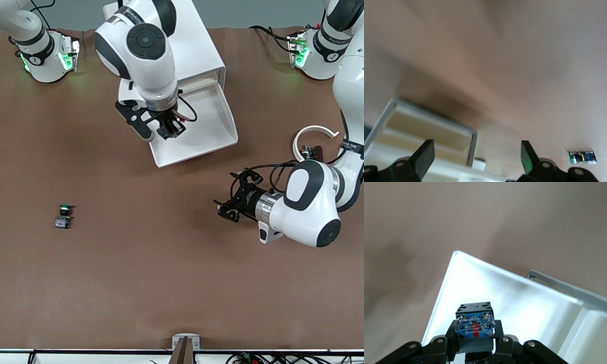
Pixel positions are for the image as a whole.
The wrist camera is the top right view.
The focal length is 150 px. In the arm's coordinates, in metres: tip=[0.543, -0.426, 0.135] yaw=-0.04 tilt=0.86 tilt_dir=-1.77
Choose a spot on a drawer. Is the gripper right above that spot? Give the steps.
Drawer: pixel (421, 125)
Spot straight below the gripper: (494, 63)
Error right in the image ≈ -0.207 m
Error up in the image ≈ -0.234 m
Image right, in the arm's axes = (cos(yaw), sin(yaw)) = (cos(-0.04), sin(-0.04)) = (0.999, -0.040)
Image up, in the arm's axes = (-sin(yaw), cos(yaw)) = (0.040, 0.999)
Move = error right · image right + error up · image up = -0.207 · (0.999, -0.040) + (-0.234) · (0.040, 0.999) = (-0.216, -0.225) m
New position = tip + move = (0.543, -0.426) + (-0.216, -0.225) = (0.327, -0.651) m
Length of the move = √((-0.216)² + (-0.225)²) = 0.312 m
Lined up (within 0.02 m)? 0.312 ≥ 0.02, so no
